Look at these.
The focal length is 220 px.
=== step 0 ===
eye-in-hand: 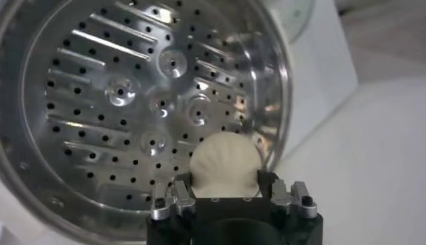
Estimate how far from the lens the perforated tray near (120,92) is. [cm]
26.4 centimeters

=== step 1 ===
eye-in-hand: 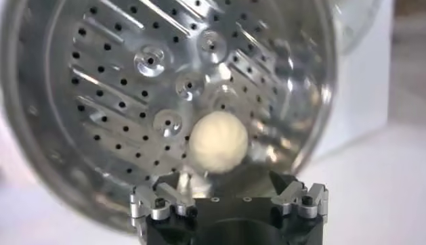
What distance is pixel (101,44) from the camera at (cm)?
22.3 centimeters

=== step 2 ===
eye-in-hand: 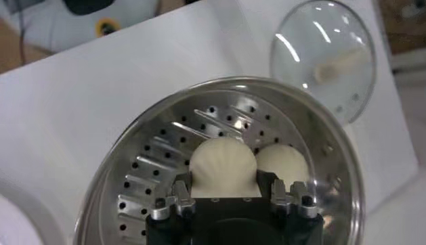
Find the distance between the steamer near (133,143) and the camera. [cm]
23.8 centimeters

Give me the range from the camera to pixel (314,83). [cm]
48.7 centimeters

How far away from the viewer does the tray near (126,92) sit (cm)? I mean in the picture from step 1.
24.4 centimeters

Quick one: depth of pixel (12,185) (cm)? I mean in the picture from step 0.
18.1 centimeters

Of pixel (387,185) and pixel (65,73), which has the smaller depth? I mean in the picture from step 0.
pixel (65,73)

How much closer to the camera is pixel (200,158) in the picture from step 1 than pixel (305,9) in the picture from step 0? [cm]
27.1 centimeters

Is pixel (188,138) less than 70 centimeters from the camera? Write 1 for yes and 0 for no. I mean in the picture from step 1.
1

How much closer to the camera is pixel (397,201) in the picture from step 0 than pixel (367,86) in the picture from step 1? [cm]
20.1 centimeters

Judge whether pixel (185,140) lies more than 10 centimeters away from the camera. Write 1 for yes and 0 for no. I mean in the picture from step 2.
1

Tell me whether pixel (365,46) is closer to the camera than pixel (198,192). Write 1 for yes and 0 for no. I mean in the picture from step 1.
0

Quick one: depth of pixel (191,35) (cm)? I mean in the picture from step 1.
25.1 centimeters

